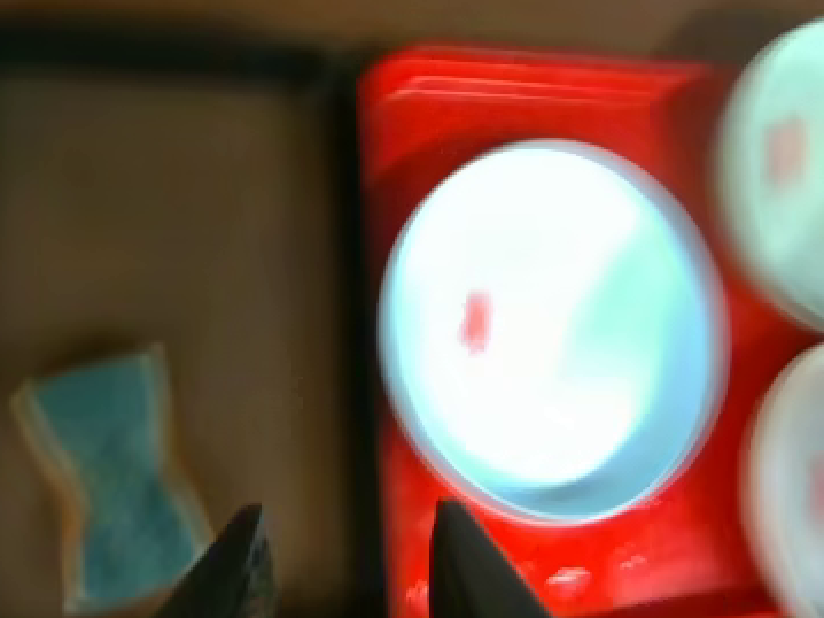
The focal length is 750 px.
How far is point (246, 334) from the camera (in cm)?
34.4
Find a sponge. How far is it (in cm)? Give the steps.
Position in the image: (92, 416)
Endpoints: (84, 365), (145, 596)
Span in pixels = √((145 − 84)² + (596 − 365)²) = 239 px
Real span ≈ 9.5 cm
Distance = focal length × real span ÷ span in pixels = 750 × 9.5 ÷ 239 = 29.8 cm
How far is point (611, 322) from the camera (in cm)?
40.2
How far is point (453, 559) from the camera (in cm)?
7.6
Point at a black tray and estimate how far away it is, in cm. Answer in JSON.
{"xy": [159, 60], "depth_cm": 34.0}
